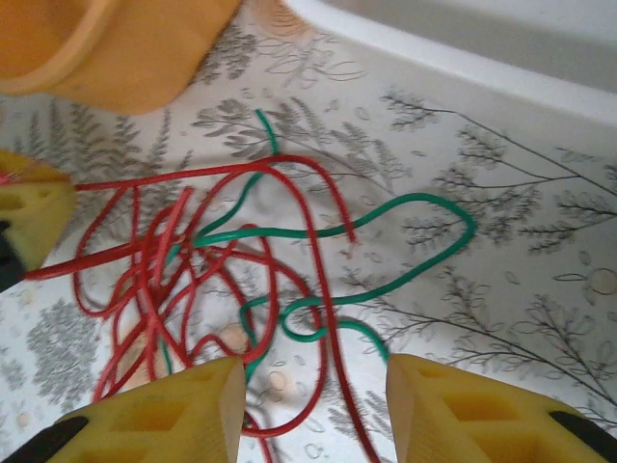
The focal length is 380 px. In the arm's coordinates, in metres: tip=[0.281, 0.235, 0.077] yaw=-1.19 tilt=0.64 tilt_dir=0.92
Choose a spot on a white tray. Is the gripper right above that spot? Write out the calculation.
White tray: at (461, 65)
Where the gripper would land: (369, 332)
Offset right in the image ~ 0.037 m
Offset up in the image ~ 0.071 m
Image right, in the arm's axes = (cos(yaw), sin(yaw)) = (cos(-1.19), sin(-1.19)) = (0.372, -0.928)
Image up, in the arm's axes = (-sin(yaw), cos(yaw)) = (0.928, 0.372)
Move = offset right * image right + offset up * image up = 0.037 * (0.372, -0.928) + 0.071 * (0.928, 0.372) = (0.080, -0.008) m
Target = tip + move = (0.281, 0.235) + (0.080, -0.008) = (0.361, 0.227) m
Distance to move = sqrt(0.080**2 + (-0.008)**2) = 0.080 m
Lined up (within 0.02 m)? 0.080 >= 0.02, so no
